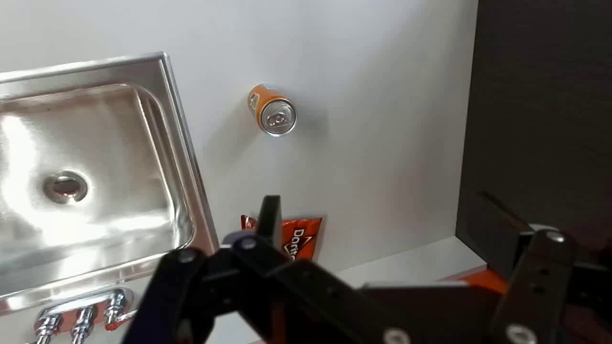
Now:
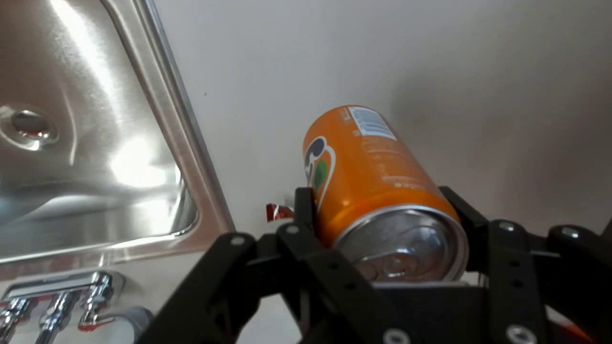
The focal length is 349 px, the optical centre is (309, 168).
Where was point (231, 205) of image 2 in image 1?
[215, 221]
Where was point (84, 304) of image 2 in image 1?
[106, 311]
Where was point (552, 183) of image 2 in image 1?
[410, 189]
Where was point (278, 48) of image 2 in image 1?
[243, 120]
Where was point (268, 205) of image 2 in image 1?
[242, 216]
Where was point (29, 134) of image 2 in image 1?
[66, 192]
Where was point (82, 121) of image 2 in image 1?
[106, 179]
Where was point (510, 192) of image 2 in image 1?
[388, 197]
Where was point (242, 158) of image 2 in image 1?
[223, 186]
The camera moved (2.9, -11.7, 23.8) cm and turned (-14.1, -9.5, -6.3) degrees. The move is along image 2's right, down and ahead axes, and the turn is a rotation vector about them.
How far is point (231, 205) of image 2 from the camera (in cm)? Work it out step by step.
Same point in image 1: (215, 221)
Lens distortion: small
Corrected for the turn = (215, 221) rotated by (14.1, 9.5, 6.3) degrees = (275, 127)
Disparity in y = 127 - 205 = -78 px
Pixels from centre = 127 - 168 = -41 px
Depth = (focal length * move down - pixels from centre * move ahead) / disparity = (349 * (-11.7) - (-41) * 23.8) / (-78) = (-4083.3 - (-975.8)) / (-78) = -3107.5 / (-78) = 39.8 cm
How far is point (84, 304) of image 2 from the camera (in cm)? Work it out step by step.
Same point in image 1: (106, 311)
Lens distortion: small
Corrected for the turn = (106, 311) rotated by (14.1, 9.5, 6.3) degrees = (178, 195)
Disparity in y = 195 - 304 = -109 px
Pixels from centre = 195 - 168 = 27 px
Depth = (focal length * move down - pixels from centre * move ahead) / disparity = (349 * (-11.7) - 27 * 23.8) / (-109) = (-4083.3 - 642.6) / (-109) = -4725.9 / (-109) = 43.4 cm
